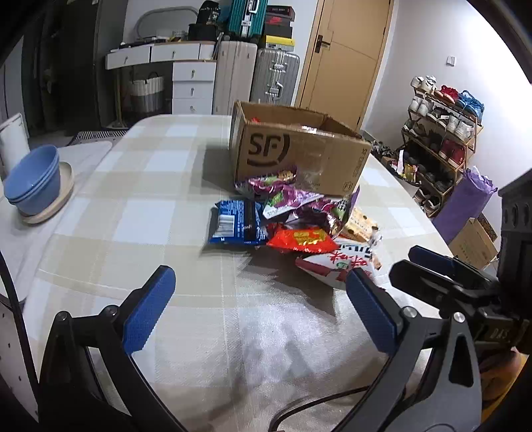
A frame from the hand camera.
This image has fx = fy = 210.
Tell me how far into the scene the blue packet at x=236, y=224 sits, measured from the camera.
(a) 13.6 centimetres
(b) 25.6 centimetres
b
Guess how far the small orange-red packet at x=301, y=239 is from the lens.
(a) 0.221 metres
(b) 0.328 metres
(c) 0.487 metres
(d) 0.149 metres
a
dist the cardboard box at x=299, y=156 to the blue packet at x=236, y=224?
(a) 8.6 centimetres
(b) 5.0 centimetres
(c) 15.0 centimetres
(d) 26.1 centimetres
c
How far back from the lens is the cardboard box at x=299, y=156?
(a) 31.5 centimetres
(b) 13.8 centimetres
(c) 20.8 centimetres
a
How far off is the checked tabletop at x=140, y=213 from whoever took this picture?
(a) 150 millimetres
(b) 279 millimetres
b
